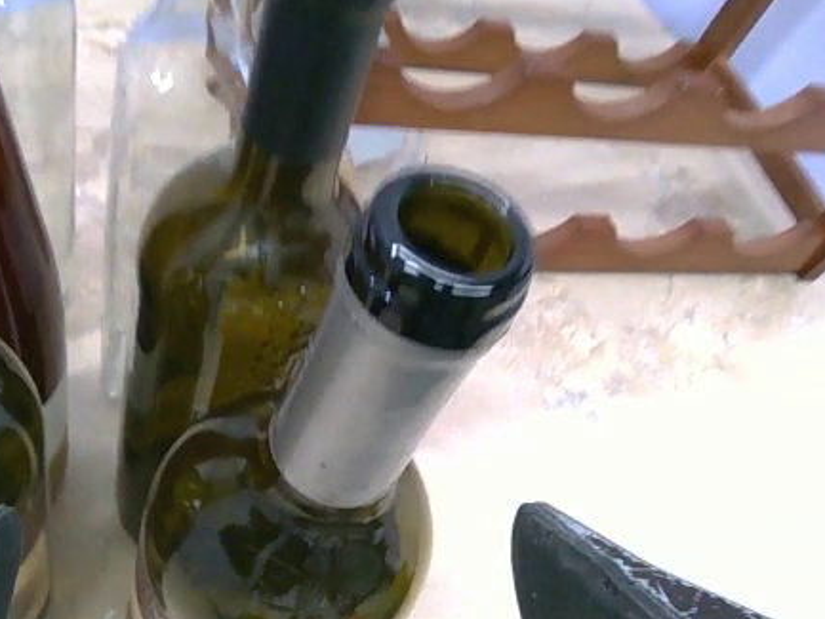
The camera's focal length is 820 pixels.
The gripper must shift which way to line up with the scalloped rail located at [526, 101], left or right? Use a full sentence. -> In the photo, the scalloped rail located at [526, 101] is found to the right of the gripper.
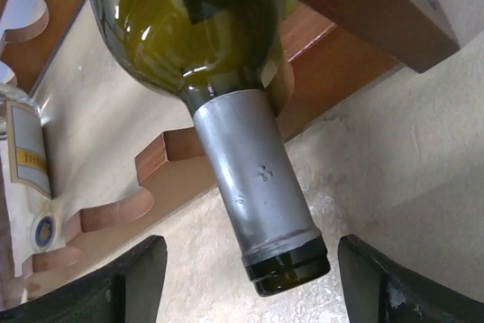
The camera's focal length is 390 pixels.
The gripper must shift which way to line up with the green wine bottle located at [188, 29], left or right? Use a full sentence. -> In the photo, the green wine bottle located at [188, 29] is found to the left of the gripper.
